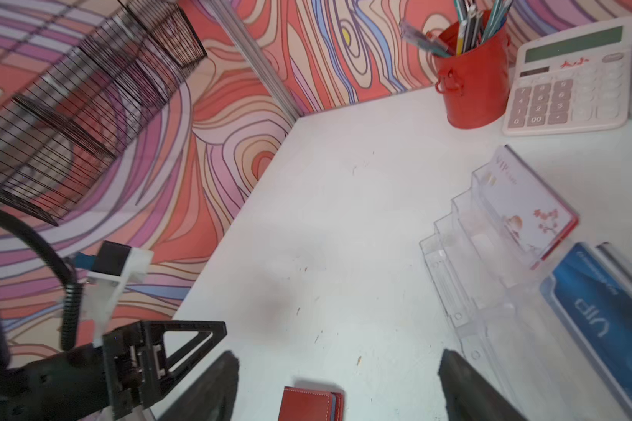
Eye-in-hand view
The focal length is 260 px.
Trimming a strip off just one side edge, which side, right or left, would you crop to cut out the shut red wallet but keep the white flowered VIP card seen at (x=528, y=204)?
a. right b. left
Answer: b. left
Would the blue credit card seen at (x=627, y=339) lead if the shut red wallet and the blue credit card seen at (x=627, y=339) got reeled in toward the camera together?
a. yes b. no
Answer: a. yes
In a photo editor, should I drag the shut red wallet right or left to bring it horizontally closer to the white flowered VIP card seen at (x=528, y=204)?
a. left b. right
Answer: b. right
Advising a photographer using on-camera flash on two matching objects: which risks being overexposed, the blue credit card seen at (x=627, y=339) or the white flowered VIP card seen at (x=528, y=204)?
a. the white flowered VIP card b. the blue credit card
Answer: b. the blue credit card
